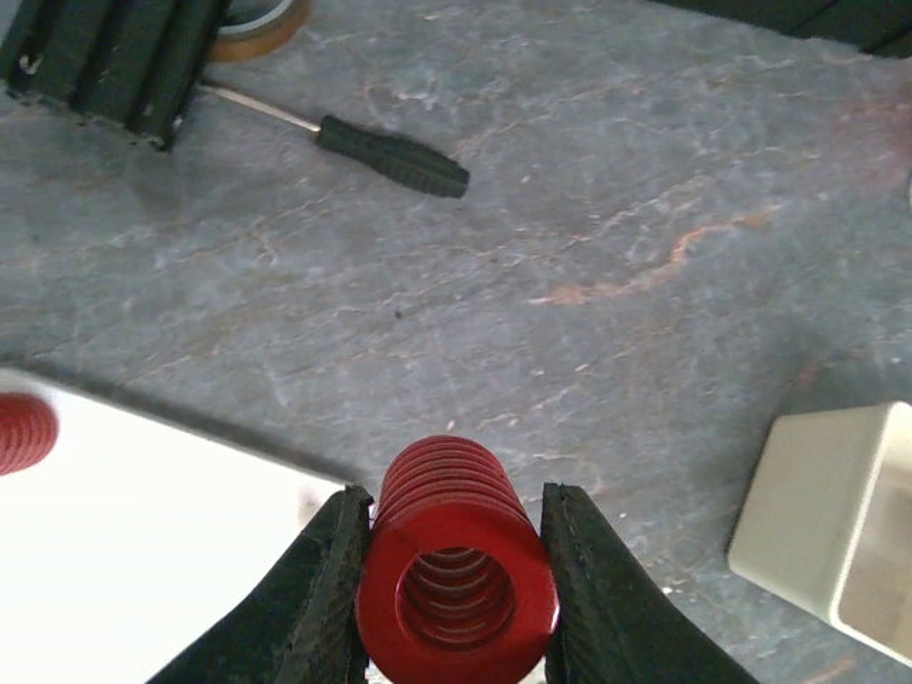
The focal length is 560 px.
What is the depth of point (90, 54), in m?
0.21
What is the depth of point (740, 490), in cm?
31.7
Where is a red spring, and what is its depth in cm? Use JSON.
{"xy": [458, 594], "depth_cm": 8.8}
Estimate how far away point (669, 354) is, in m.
0.31
